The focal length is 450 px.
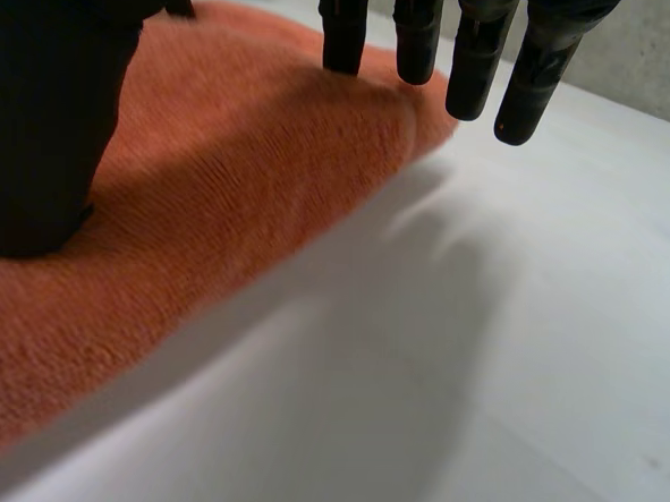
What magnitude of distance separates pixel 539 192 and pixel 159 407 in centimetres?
23.0

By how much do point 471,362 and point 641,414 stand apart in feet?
0.182

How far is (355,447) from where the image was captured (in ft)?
0.375

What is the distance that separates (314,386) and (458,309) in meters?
0.065

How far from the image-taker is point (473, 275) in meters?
0.181

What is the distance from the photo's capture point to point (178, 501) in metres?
0.096

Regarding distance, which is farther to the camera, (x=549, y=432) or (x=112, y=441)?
(x=549, y=432)

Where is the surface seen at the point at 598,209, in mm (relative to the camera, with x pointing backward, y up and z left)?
(-257, 24, -151)

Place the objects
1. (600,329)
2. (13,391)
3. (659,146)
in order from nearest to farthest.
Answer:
(13,391) < (600,329) < (659,146)

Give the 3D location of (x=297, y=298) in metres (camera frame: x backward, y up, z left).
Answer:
(-0.150, -0.016, 0.013)

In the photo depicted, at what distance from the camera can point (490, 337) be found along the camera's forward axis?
155 mm

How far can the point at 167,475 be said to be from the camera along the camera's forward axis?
100 mm

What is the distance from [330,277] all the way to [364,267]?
1.6 centimetres

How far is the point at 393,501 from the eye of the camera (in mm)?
106

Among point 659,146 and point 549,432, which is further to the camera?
point 659,146

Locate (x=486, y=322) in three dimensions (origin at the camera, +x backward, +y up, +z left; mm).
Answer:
(-161, -26, -54)

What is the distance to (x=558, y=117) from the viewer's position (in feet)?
1.315

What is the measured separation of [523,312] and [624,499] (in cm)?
6.6

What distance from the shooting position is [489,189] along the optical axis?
0.245m

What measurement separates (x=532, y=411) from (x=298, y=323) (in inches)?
2.95

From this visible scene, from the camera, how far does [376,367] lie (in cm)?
13.5

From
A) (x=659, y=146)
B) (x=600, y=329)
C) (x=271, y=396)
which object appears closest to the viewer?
(x=271, y=396)
